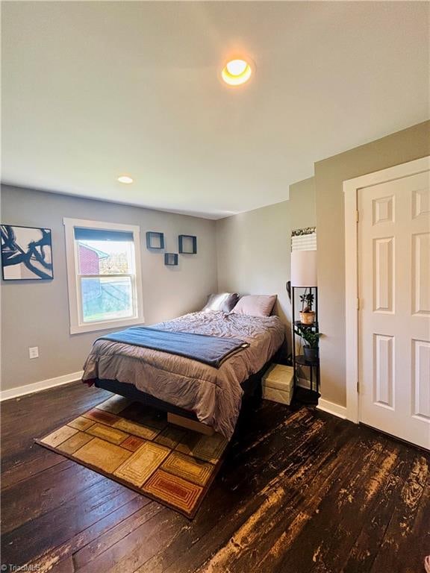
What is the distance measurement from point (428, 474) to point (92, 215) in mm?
4186

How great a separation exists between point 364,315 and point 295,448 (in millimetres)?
1197

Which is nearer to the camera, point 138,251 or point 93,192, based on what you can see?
point 93,192

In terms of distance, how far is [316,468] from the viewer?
1635 millimetres

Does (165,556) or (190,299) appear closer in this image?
(165,556)

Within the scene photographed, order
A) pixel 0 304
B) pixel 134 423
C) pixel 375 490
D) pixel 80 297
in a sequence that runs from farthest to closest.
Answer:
pixel 80 297
pixel 0 304
pixel 134 423
pixel 375 490

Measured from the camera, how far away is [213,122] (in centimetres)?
167

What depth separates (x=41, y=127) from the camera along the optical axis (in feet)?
5.48

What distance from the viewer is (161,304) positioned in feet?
13.4

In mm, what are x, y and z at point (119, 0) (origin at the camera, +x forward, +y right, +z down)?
(903, -360, -1074)

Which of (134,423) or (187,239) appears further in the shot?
(187,239)

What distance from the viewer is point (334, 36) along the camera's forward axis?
3.52 feet

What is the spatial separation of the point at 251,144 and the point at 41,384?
11.4ft

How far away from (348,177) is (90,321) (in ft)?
11.3

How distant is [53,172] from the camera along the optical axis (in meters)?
2.42

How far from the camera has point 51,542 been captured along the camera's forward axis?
123cm

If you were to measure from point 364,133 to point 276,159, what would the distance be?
0.70 metres

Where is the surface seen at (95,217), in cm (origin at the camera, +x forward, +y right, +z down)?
(336, -166, -96)

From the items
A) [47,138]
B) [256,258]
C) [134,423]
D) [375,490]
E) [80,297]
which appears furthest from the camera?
[256,258]

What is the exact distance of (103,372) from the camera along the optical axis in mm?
2385

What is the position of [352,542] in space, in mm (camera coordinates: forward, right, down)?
(1190, 682, 1269)

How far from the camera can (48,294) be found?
2994mm

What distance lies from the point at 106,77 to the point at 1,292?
2.56 metres
